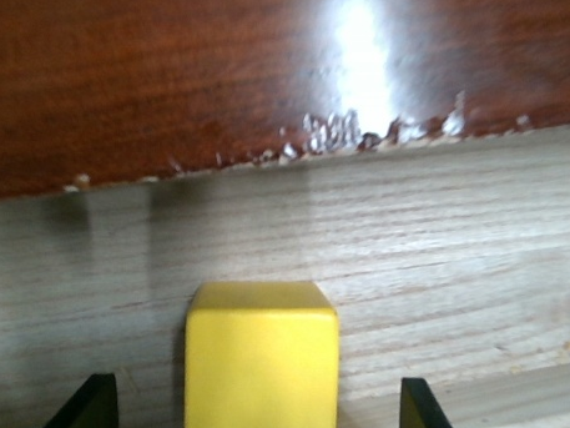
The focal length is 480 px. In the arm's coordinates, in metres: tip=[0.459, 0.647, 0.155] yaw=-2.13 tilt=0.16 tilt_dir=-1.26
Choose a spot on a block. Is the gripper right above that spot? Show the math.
Block: pixel (262, 368)
Spot straight below the gripper: (263, 389)
Gap right in the picture ~ -0.001 m
Gap up in the picture ~ 0.009 m
Picture right, in the arm's axes = (cos(yaw), sin(yaw)) = (cos(-2.13), sin(-2.13)) = (-0.531, -0.848)
Picture up, in the arm's axes = (-sin(yaw), cos(yaw)) = (0.848, -0.531)
Move = gap right * picture right + gap up * picture up = -0.001 * (-0.531, -0.848) + 0.009 * (0.848, -0.531) = (0.008, -0.004) m
New position = tip + move = (0.459, 0.647) + (0.008, -0.004) = (0.467, 0.643) m
Distance to move = sqrt(0.008**2 + (-0.004)**2) = 0.009 m
Lined up (within 0.02 m)? 0.009 < 0.02, so yes
